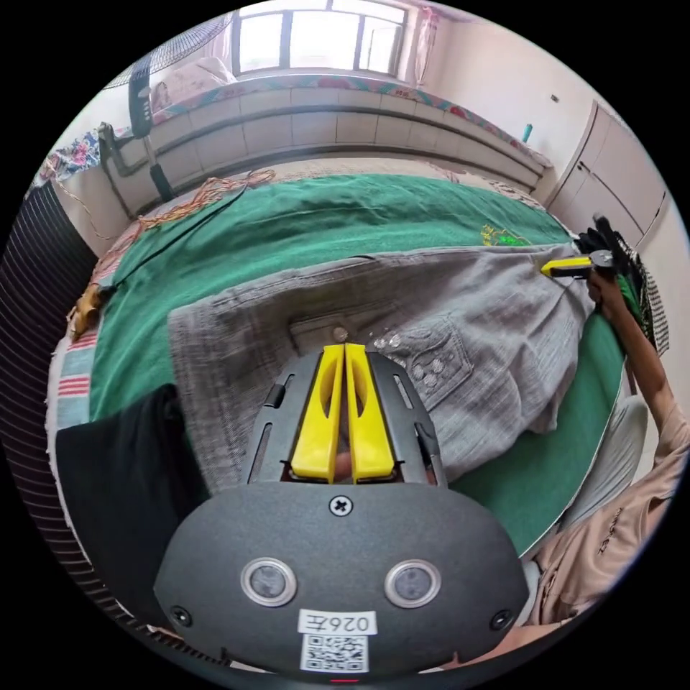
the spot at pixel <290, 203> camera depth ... 0.35 m
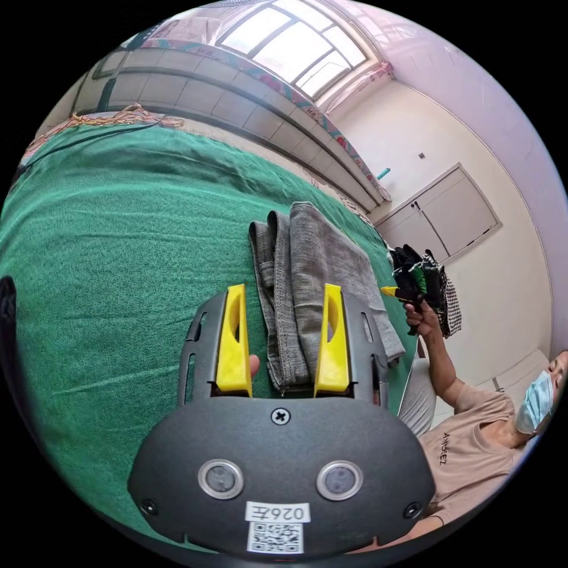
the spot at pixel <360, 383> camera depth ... 0.06 m
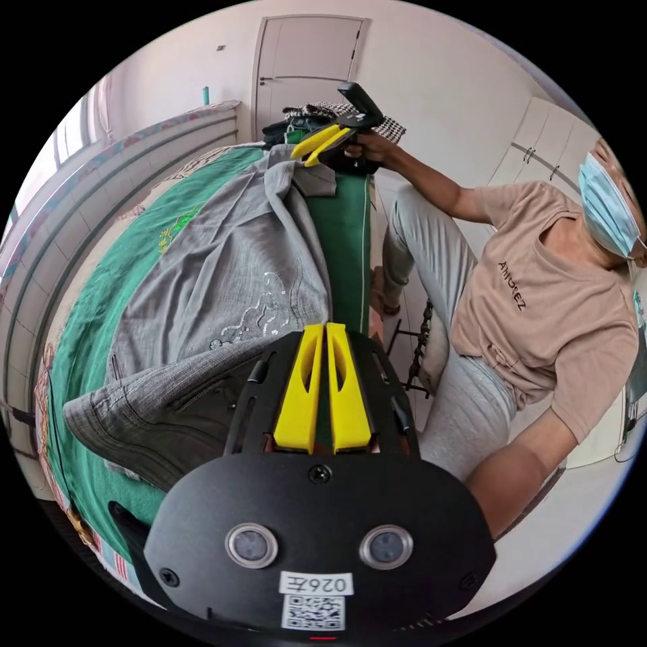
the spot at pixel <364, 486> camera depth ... 0.04 m
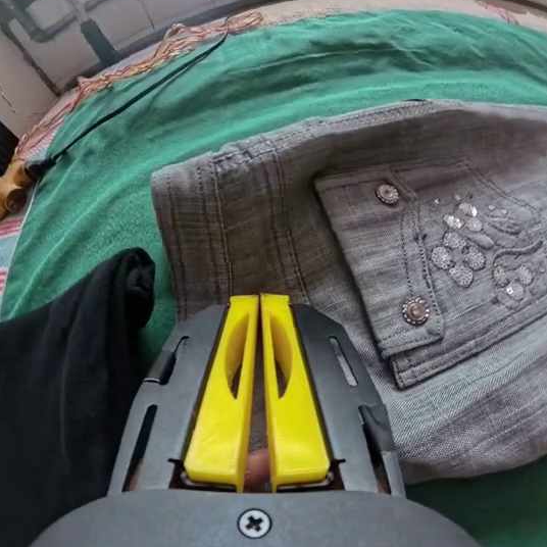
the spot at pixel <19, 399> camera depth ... 0.19 m
